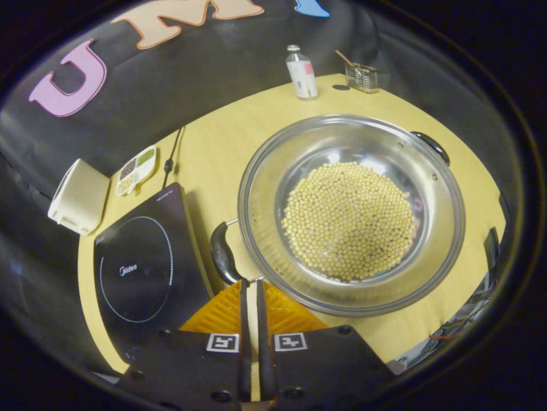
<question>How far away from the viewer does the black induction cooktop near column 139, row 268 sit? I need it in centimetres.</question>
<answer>20.2 centimetres</answer>
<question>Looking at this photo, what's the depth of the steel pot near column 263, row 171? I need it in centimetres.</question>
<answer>23.4 centimetres</answer>
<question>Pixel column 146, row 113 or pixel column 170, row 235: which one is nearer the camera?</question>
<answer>pixel column 170, row 235</answer>
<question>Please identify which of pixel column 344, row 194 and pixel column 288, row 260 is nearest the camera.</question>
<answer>pixel column 288, row 260</answer>
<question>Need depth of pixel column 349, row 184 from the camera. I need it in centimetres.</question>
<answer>25.7 centimetres</answer>
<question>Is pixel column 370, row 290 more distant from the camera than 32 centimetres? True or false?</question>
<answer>false</answer>
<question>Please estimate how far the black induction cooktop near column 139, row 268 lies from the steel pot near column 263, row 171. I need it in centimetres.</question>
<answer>24.4 centimetres</answer>
